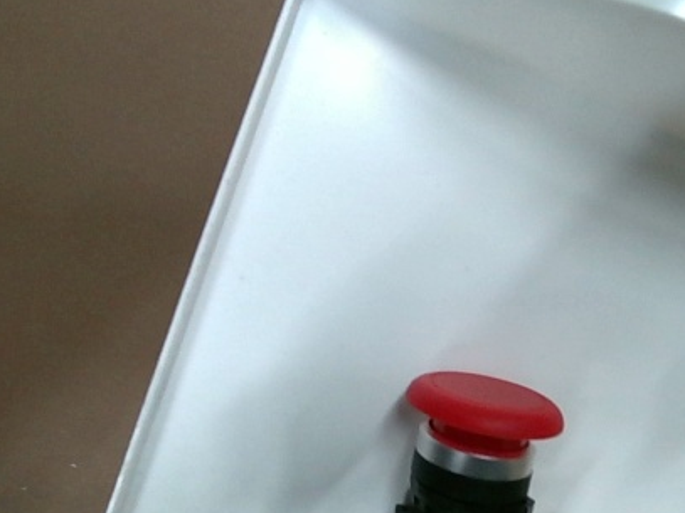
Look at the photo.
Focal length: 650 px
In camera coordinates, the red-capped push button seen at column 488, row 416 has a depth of 6 inches.
